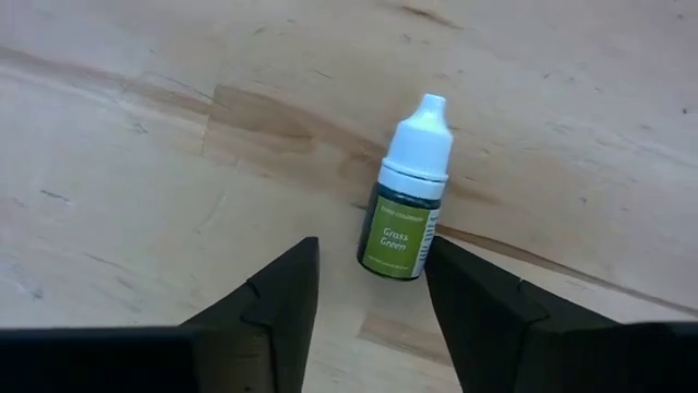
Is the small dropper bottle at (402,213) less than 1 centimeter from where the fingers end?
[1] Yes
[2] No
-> [2] No
